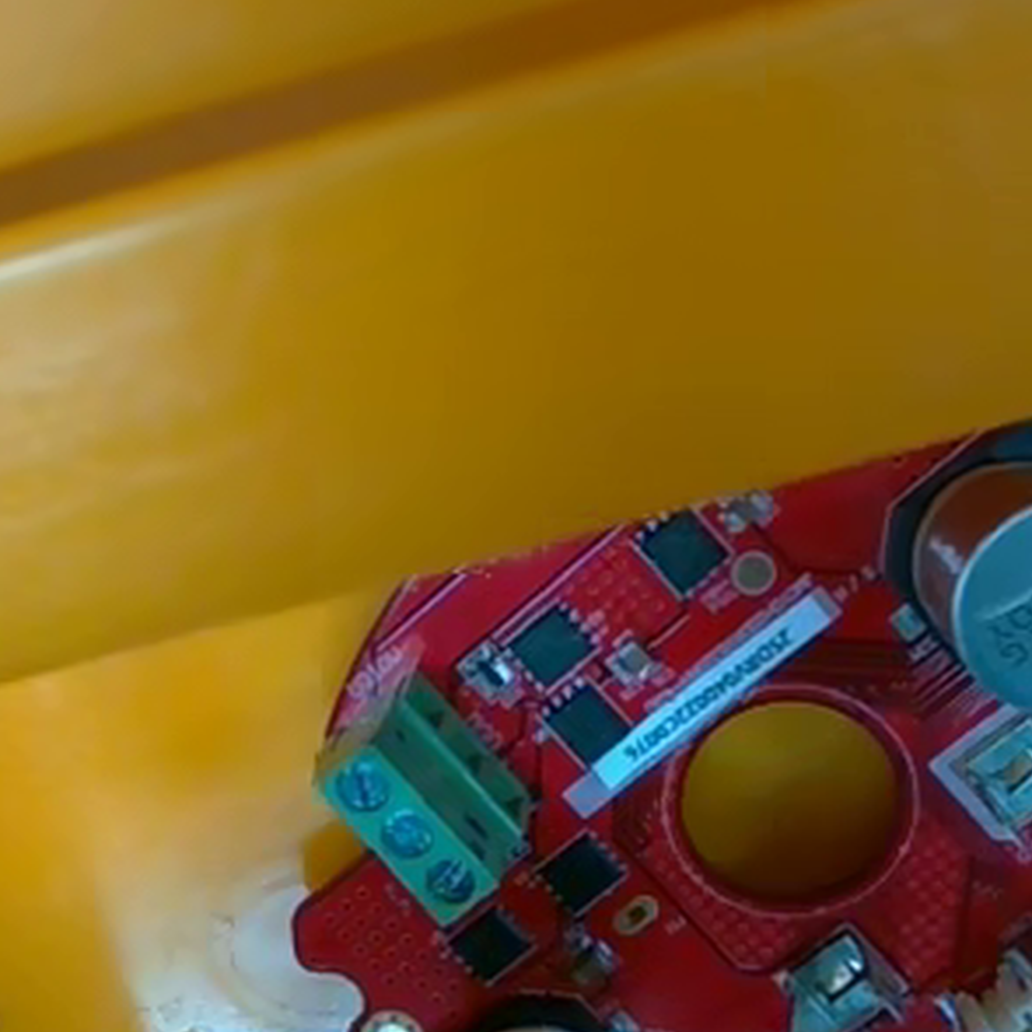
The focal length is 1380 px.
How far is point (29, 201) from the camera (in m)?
0.04
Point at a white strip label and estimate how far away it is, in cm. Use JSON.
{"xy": [764, 648], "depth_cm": 11.3}
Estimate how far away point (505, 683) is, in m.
0.12
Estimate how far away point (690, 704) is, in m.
0.12
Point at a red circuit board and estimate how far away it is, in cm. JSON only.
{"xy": [704, 1005], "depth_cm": 12.2}
